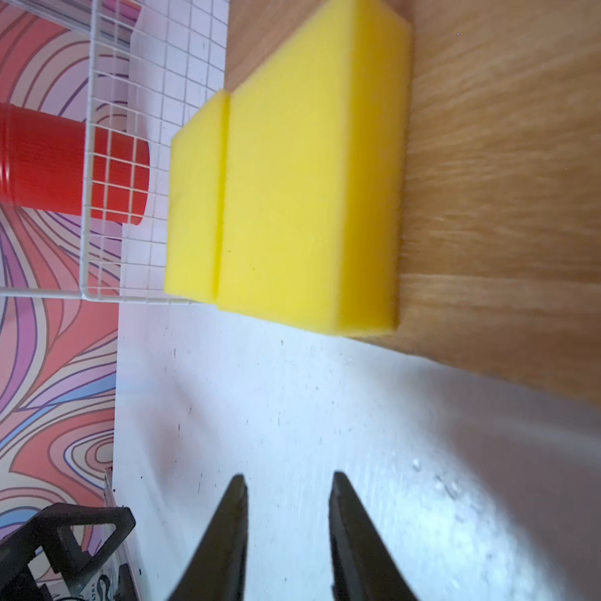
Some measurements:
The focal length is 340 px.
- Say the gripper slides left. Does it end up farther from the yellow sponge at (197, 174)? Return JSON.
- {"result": false}
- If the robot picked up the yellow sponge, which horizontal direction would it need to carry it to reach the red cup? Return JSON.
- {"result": "left"}
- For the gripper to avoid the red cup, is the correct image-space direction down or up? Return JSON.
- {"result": "down"}
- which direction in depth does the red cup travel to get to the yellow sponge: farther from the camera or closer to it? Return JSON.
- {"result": "closer"}
